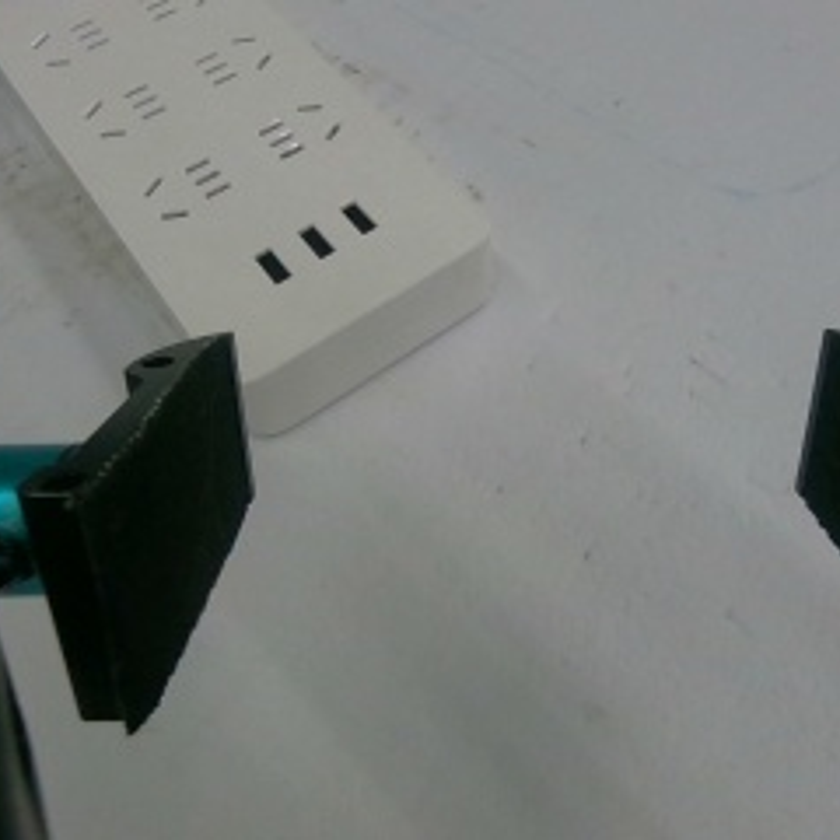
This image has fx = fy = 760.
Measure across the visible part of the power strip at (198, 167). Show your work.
Actual size ~ 8.5 cm
Edge pixels: (114, 228), (334, 72)
Apparent size = sqrt((334 - 114)**2 + (228 - 72)**2) = 270 px
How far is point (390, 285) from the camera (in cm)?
20.2
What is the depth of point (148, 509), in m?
0.08
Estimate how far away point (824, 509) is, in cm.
10.8
